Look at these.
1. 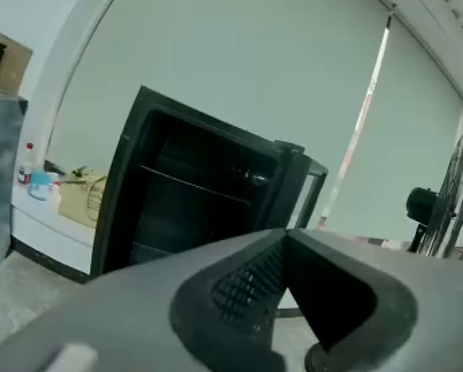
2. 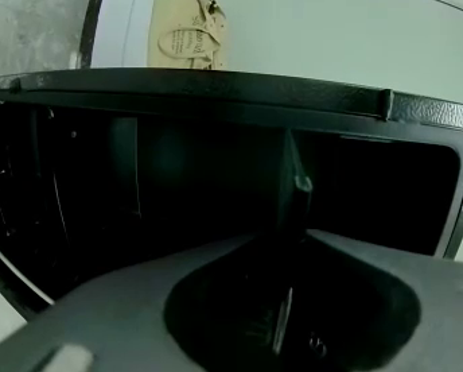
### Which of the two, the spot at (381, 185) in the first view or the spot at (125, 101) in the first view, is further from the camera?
Looks like the spot at (381, 185) in the first view.

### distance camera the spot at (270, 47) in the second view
Approximately 62.3 cm.

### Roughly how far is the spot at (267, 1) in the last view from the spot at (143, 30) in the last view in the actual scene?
roughly 47.6 cm

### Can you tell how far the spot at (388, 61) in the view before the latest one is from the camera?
It's about 104.1 cm away.

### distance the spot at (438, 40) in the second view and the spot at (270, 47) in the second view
Just about 74.6 cm.

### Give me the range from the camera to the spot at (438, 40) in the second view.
It's about 41.1 cm away.

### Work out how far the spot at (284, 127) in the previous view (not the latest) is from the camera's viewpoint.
Close to 108.3 cm.

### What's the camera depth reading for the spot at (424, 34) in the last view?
About 42.2 cm from the camera.

